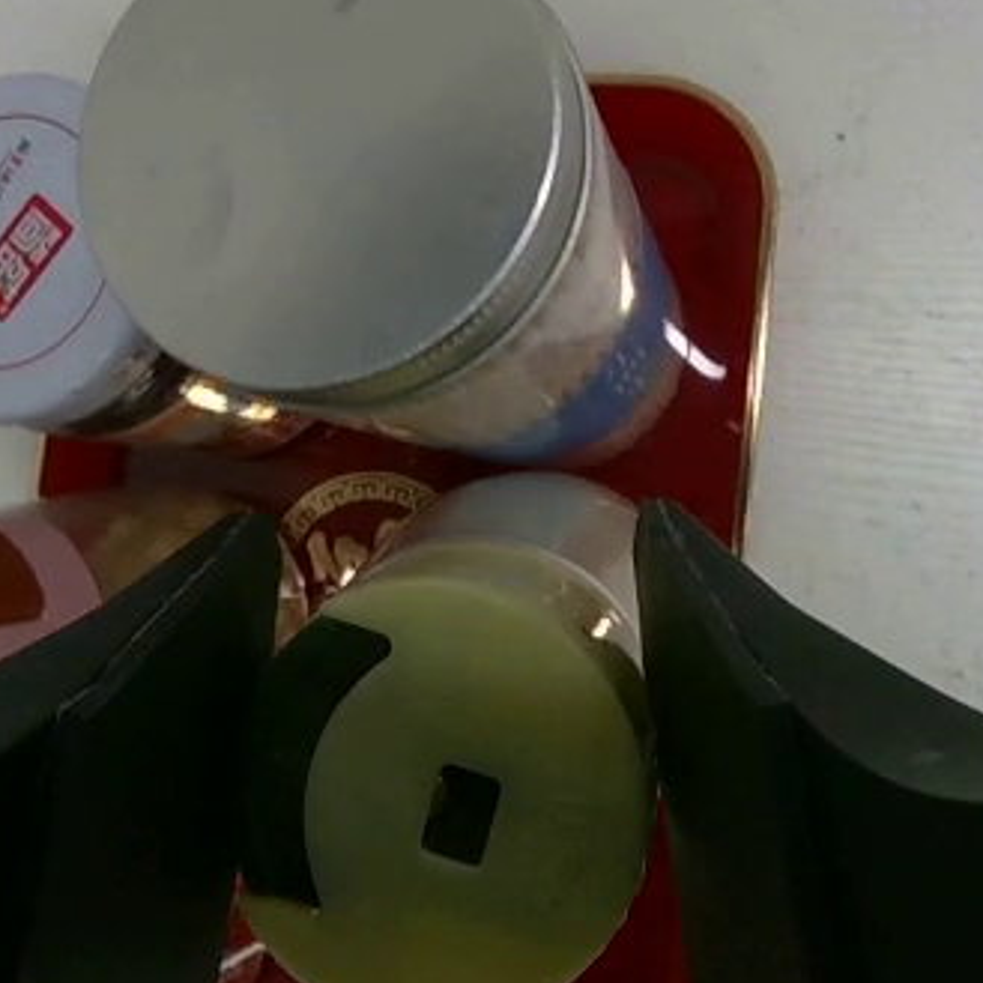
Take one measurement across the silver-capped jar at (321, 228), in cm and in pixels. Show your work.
True span ≈ 5.6 cm
Endpoints: (133, 309), (595, 112)
Span in the image = sqrt((595 - 133)^2 + (309 - 112)^2) = 502 px
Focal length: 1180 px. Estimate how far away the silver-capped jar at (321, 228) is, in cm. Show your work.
Depth = focal length * true span / span in the image = 1180 * 5.6 / 502 = 13.2 cm
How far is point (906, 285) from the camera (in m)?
0.256
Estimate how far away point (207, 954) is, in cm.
11.4
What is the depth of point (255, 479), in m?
0.285
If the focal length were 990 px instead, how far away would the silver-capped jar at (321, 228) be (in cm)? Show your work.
Depth = focal length * true span / span in the image = 990 * 5.6 / 502 = 11.0 cm
